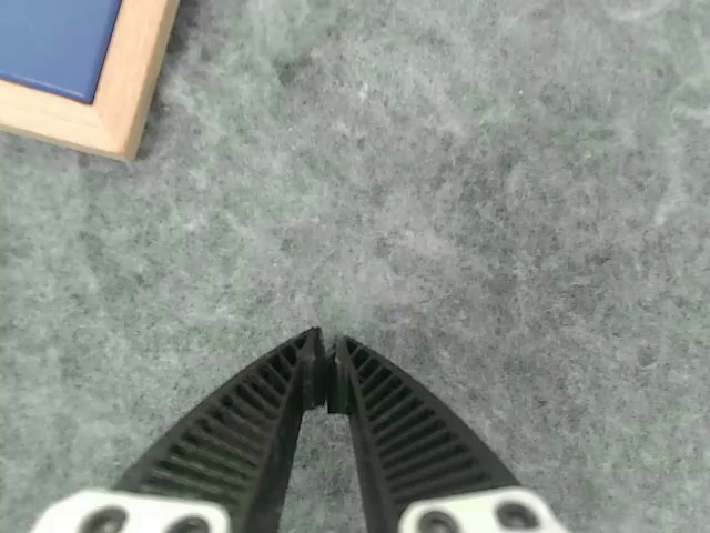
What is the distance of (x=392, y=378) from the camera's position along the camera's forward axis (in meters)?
0.11

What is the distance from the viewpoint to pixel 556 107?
14.9cm

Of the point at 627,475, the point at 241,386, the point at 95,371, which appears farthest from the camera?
the point at 627,475

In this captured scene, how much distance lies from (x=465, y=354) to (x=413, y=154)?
2.30 inches

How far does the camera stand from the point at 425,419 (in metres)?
0.10

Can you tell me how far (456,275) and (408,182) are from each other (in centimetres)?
3.0

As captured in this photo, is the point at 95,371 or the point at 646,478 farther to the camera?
the point at 646,478

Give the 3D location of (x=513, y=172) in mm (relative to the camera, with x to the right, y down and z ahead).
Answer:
(43, -27, 146)

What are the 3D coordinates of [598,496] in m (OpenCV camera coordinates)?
(0.068, 0.067, 0.147)

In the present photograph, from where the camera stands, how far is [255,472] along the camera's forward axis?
3.30 inches

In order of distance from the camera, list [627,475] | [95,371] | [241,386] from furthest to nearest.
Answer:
[627,475]
[95,371]
[241,386]

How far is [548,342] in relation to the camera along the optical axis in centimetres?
14.6

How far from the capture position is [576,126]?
5.91 inches

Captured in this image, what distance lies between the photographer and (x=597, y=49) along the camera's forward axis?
15.2cm

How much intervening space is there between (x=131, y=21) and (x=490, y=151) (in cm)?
9.9

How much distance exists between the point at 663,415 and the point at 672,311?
1.25 inches

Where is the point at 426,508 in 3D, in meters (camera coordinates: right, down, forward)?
(0.009, 0.035, 0.073)

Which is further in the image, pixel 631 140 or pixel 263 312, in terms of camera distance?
pixel 631 140

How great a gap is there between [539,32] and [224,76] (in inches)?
3.64

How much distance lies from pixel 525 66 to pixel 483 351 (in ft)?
0.28

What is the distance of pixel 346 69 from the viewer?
13.9cm

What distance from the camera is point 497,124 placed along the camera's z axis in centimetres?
14.6
